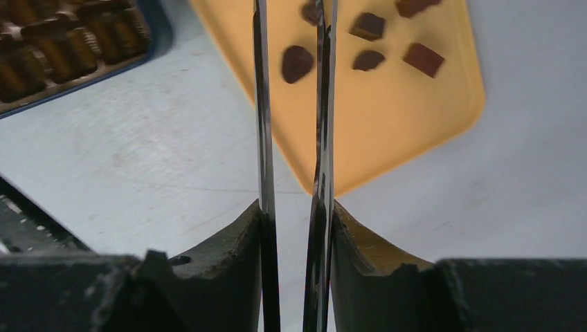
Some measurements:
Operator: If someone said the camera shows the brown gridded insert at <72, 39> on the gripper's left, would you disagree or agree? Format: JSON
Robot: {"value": "agree"}
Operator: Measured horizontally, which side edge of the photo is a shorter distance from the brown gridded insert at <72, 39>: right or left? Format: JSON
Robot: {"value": "left"}
